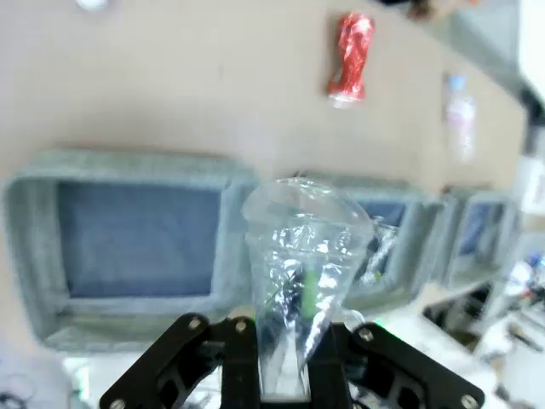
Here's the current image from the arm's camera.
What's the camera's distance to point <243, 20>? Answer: 32.2cm.
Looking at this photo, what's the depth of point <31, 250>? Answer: 27.5cm.
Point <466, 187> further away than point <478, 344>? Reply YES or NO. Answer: NO.
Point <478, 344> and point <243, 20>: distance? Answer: 214.2cm.
